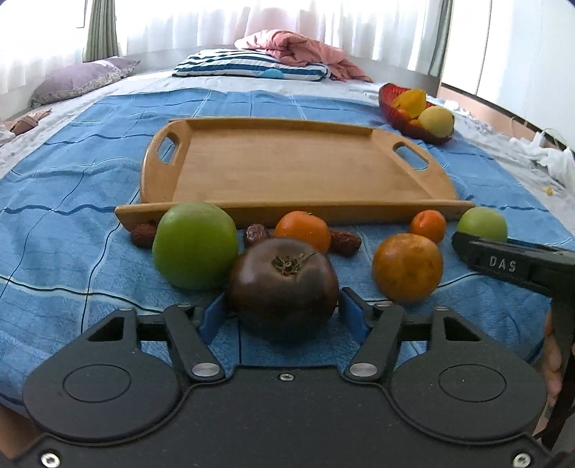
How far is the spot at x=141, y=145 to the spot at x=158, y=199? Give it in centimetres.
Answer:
18.9 centimetres.
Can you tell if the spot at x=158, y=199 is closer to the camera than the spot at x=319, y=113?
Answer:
Yes.
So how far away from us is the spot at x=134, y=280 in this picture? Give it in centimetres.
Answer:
16.0 centimetres.
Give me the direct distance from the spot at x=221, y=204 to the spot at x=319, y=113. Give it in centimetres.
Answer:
44.2 centimetres.
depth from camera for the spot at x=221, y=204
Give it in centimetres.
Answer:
20.8 centimetres.
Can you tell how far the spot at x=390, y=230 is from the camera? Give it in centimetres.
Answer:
24.5 centimetres.
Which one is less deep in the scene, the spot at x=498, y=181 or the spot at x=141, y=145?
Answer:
The spot at x=141, y=145.
